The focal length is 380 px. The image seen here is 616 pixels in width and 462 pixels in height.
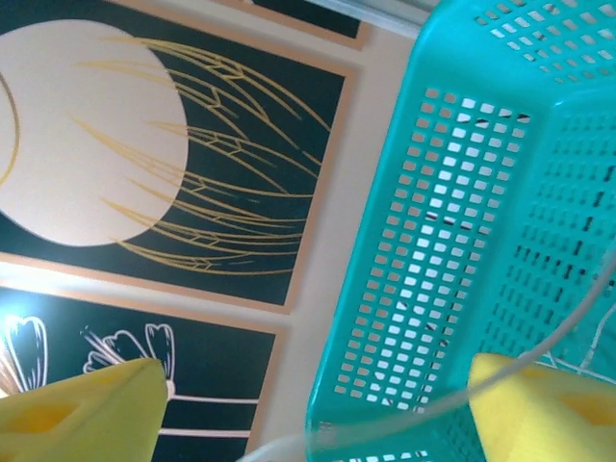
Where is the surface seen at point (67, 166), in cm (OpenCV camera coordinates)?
(-28.2, -8.0, 44.3)

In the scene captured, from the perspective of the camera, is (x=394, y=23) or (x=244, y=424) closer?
(x=394, y=23)

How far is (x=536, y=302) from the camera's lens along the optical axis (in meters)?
0.24

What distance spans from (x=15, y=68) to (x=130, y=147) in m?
0.14

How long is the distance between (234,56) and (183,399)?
457 mm

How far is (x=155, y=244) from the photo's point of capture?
0.48 metres

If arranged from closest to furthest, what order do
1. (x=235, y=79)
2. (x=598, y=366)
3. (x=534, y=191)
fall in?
1. (x=598, y=366)
2. (x=534, y=191)
3. (x=235, y=79)

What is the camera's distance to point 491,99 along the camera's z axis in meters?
0.27

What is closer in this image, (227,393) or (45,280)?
(45,280)

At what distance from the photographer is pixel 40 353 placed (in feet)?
1.59

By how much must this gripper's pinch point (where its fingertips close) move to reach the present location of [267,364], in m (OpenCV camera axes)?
(-0.059, 0.148, 0.442)

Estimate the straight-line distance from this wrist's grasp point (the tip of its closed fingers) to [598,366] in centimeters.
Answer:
18.4

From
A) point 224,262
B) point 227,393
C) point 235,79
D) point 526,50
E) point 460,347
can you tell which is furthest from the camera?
point 227,393

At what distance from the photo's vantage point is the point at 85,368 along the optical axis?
1.632ft

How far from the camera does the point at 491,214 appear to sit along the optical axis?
285 mm

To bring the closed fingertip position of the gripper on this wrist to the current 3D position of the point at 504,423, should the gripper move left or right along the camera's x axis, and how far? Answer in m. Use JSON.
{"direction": "right", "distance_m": 0.038}

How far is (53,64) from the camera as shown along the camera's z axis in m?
0.42

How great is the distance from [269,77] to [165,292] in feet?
0.98

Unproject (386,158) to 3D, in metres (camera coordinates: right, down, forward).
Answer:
(0.058, -0.057, 0.281)

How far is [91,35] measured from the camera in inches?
16.39

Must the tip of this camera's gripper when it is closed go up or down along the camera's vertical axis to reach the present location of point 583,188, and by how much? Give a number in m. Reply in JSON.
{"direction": "up", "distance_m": 0.063}

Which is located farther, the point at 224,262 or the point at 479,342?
the point at 224,262

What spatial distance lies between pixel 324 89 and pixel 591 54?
0.997 ft

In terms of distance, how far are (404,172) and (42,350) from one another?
1.638 feet

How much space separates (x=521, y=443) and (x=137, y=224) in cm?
47.4

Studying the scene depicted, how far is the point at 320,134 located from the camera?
47.8cm

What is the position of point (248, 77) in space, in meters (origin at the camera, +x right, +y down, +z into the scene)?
(-0.070, -0.187, 0.451)
